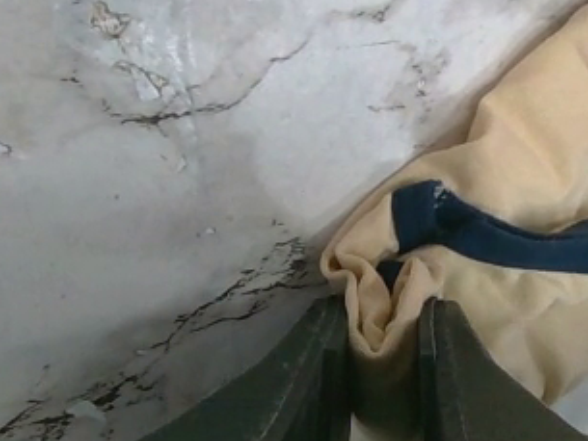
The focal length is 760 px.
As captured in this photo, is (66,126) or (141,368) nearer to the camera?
(66,126)

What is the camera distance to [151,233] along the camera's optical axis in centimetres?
13.0

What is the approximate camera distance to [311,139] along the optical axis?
0.14m

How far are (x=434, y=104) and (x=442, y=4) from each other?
0.02 m

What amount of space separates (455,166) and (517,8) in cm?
3.5

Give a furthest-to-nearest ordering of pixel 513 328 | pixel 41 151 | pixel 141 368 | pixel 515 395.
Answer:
pixel 513 328
pixel 141 368
pixel 41 151
pixel 515 395

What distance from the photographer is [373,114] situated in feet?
0.46

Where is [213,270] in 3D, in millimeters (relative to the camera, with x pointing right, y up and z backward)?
(-14, -9, -138)

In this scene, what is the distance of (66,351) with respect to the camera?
0.13m

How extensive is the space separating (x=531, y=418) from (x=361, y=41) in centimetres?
7.7

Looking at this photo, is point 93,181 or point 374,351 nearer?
point 93,181

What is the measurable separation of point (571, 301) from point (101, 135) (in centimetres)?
11.0

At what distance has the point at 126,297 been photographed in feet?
0.43

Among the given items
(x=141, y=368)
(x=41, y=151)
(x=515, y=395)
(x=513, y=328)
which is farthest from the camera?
(x=513, y=328)

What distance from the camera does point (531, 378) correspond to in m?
0.17

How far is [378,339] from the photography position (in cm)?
14.3

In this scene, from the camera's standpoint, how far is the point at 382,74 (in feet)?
0.46

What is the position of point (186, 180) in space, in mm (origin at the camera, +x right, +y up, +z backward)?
(-17, 7, -129)

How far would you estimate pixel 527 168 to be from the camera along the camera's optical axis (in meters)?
0.15

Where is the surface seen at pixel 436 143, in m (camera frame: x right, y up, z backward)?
(0.029, 0.016, -0.152)

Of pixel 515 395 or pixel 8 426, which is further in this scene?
pixel 8 426

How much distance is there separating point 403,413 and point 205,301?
4.4 cm

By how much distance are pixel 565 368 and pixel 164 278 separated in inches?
4.08
